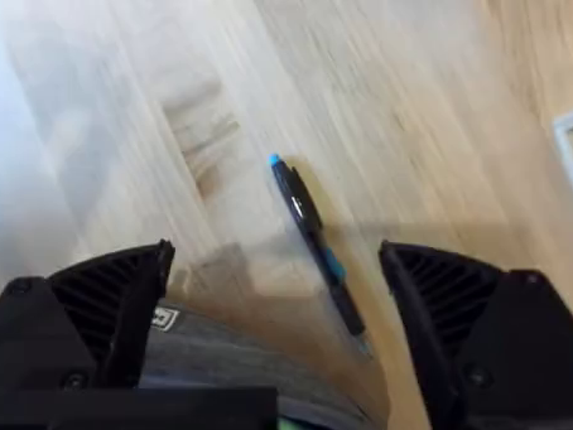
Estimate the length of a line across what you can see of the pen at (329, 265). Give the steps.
True size ~ 13.2 cm
Endpoints: (277, 156), (362, 333)
Apparent size = sqrt((362 - 277)**2 + (333 - 156)**2) = 196 px
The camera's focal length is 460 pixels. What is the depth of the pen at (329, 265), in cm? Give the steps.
Depth = focal length * true size / apparent size = 460 * 13.2 / 196 = 31.0 cm
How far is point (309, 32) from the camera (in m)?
0.33
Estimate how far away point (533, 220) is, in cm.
30.6
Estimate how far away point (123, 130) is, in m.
0.34
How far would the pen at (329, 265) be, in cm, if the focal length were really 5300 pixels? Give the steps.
Depth = focal length * true size / apparent size = 5300 * 13.2 / 196 = 356.9 cm
